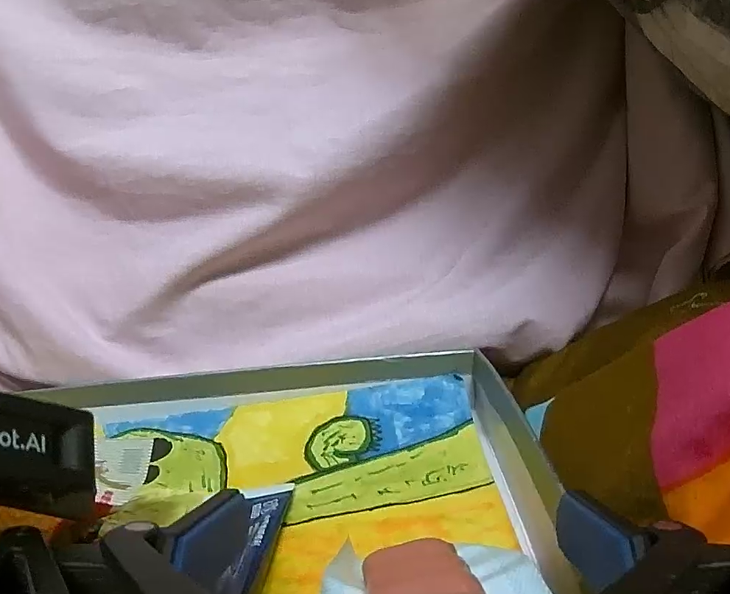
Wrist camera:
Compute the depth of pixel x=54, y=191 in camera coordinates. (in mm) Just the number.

341

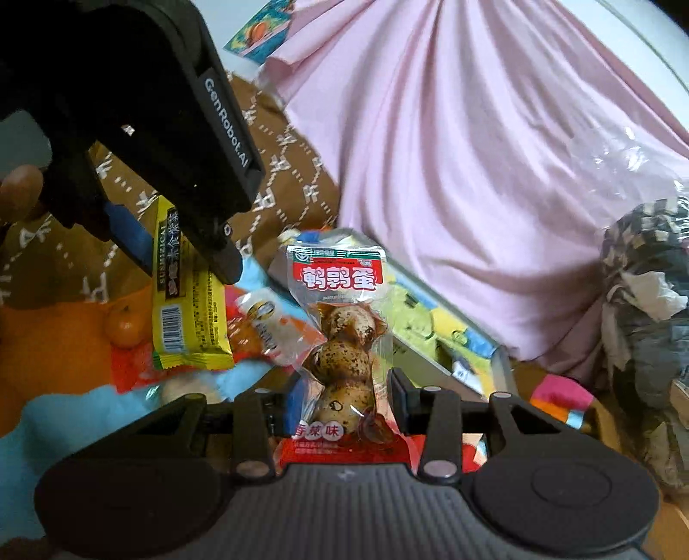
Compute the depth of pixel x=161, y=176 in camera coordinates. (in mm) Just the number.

86

